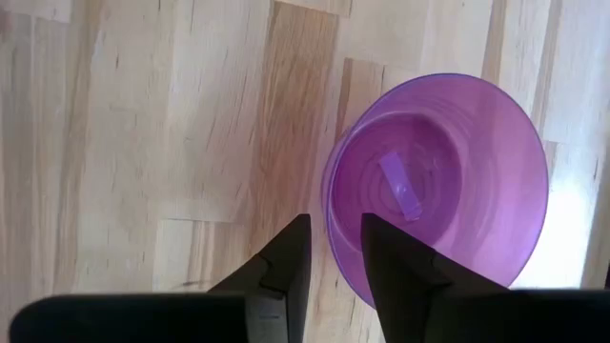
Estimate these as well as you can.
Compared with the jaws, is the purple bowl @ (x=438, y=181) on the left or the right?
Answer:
right
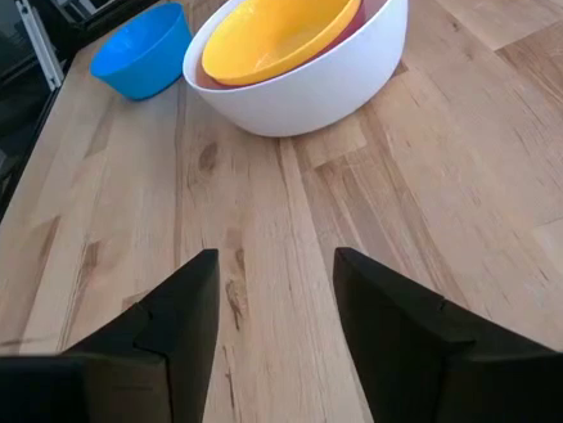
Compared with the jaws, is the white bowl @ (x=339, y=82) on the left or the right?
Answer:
right
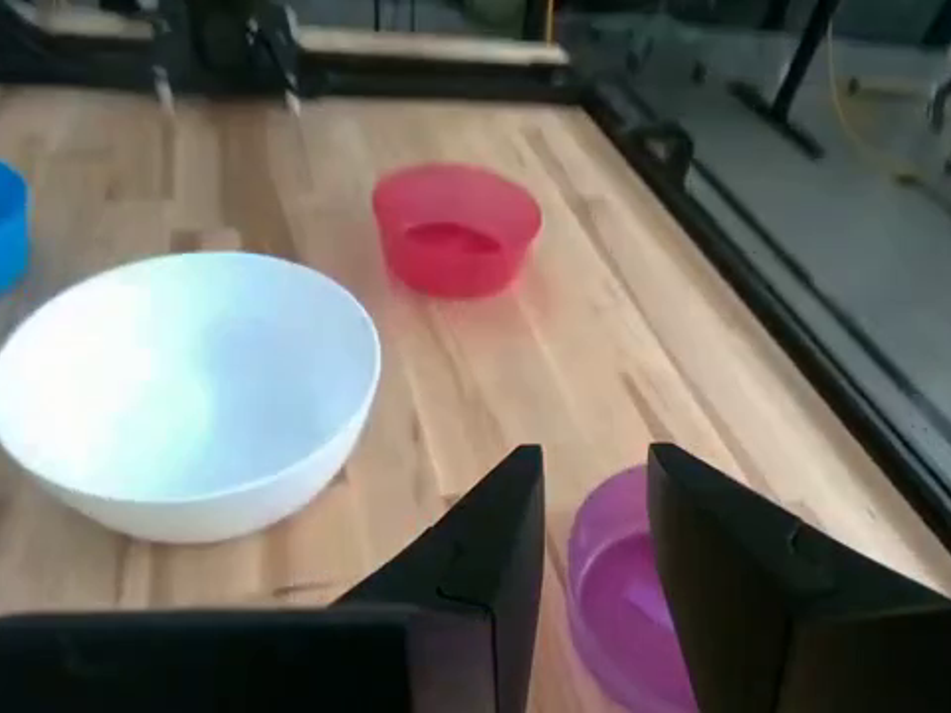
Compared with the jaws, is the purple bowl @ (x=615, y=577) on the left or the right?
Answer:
right
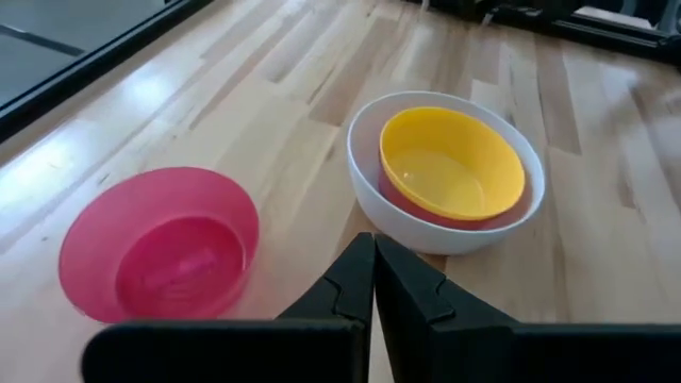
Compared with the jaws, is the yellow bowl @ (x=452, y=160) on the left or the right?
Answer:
right
